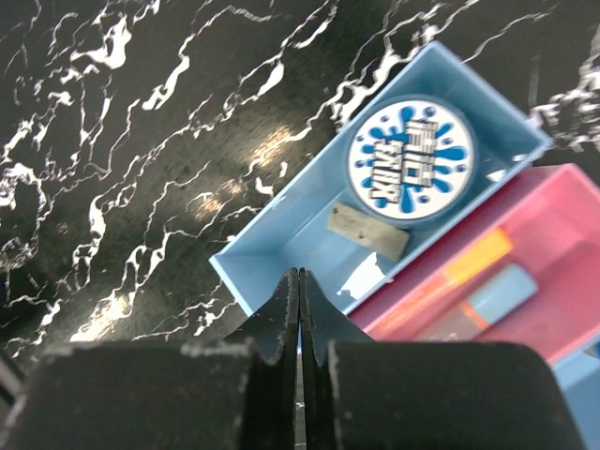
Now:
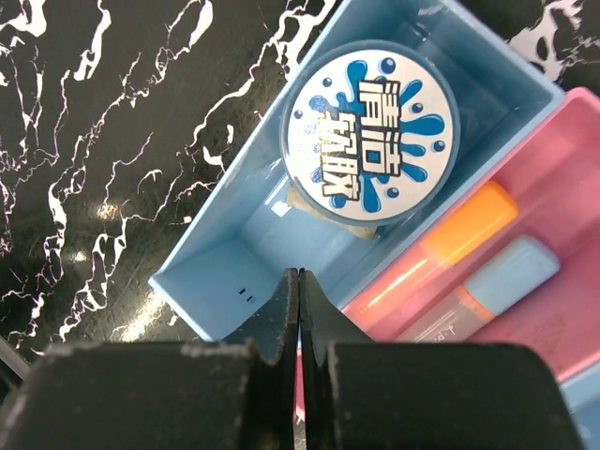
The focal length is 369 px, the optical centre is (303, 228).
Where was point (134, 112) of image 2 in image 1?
[195, 142]
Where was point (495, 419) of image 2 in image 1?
on the gripper
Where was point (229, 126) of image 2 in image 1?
[283, 162]
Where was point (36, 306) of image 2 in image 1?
[49, 312]
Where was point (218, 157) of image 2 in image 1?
[270, 188]
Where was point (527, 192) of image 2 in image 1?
[517, 236]
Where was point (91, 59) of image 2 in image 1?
[163, 93]
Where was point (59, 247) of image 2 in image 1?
[91, 255]
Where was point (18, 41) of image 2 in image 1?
[92, 69]
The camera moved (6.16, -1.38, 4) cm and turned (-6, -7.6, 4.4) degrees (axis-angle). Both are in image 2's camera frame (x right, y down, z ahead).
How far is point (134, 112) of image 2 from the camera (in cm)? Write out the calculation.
Same point in image 1: (195, 142)
Lens distortion: small
Without the rotation = (195, 142) rotated by (6, 7.6, -4.4) degrees = (236, 110)
Shift in x = 236 − 134 = 102 px
Pixels from centre = 236 − 303 = -67 px
Depth = (focal length × move right − pixels from centre × move ahead) / shift = (369 × 6.16 − (-67) × 4) / 102 = (2273.04 − (-268)) / 102 = 2541.04 / 102 = 24.9 cm
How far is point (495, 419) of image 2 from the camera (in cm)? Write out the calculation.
Same point in image 1: it moves with the camera, so can't triangulate
Estimated depth ≈ 3.0 cm
